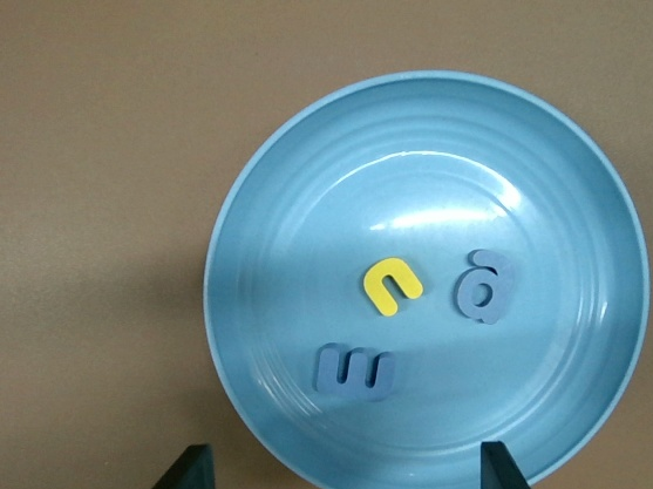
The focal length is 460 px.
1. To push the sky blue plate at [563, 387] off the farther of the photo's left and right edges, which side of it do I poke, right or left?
right
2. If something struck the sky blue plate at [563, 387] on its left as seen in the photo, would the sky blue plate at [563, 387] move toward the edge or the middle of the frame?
the edge
